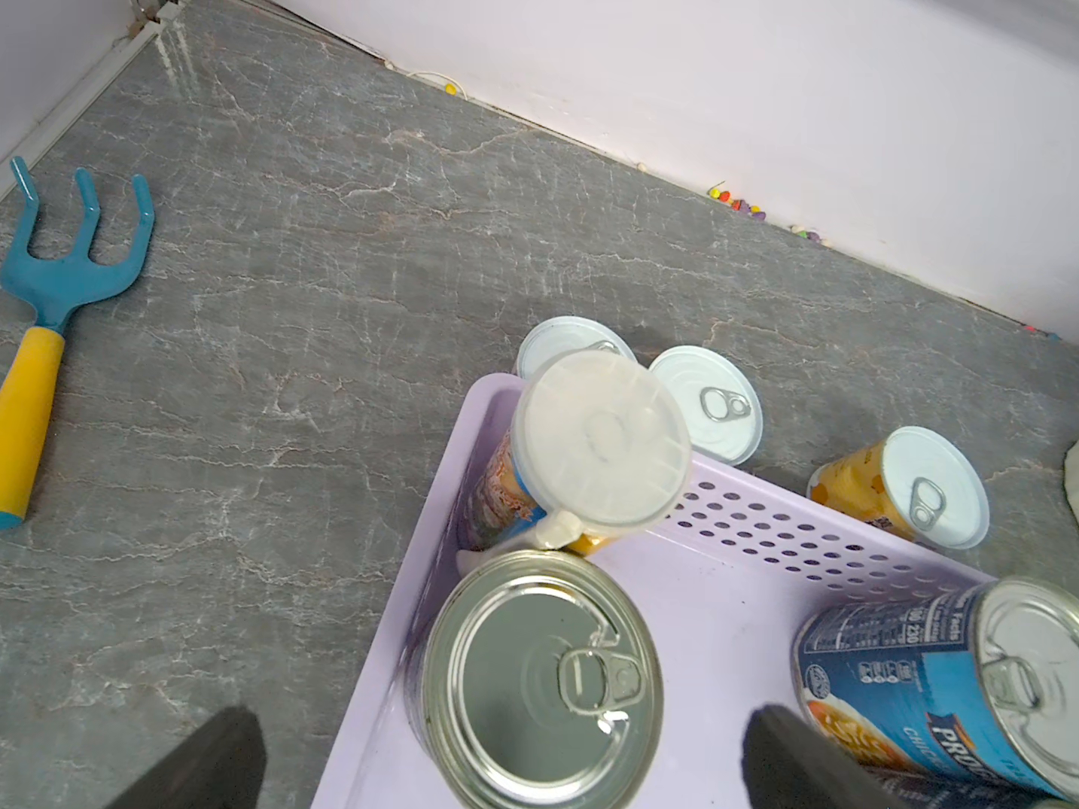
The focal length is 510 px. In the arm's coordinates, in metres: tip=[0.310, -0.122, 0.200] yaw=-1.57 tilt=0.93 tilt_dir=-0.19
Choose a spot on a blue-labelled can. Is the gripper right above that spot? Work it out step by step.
Blue-labelled can: at (539, 688)
Where the gripper would land: (442, 719)
Gap right in the picture ~ 0.031 m
Gap up in the picture ~ 0.008 m
Picture right, in the arm's axes = (cos(yaw), sin(yaw)) = (cos(-1.57), sin(-1.57)) = (0.001, -1.000)
Picture up, in the arm's axes = (-sin(yaw), cos(yaw)) = (1.000, 0.001)
Move = gap right * picture right + gap up * picture up = 0.031 * (0.001, -1.000) + 0.008 * (1.000, 0.001) = (0.008, -0.031) m
New position = tip + move = (0.310, -0.122) + (0.008, -0.031) = (0.318, -0.153) m
Length of the move = sqrt(0.008**2 + (-0.031)**2) = 0.032 m
Lined up (within 0.02 m)? 0.032 >= 0.02, so no
